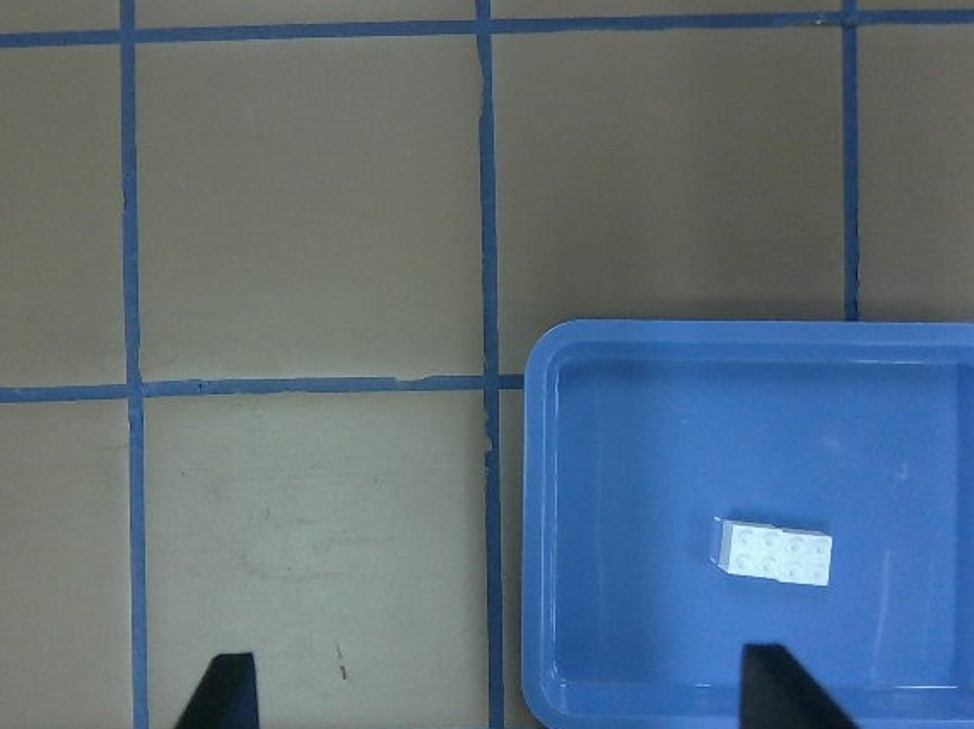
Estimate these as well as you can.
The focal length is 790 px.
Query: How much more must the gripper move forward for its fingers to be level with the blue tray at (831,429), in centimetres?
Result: Close to 37.0 cm.
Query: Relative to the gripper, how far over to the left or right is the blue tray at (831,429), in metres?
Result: 0.251 m right or so.
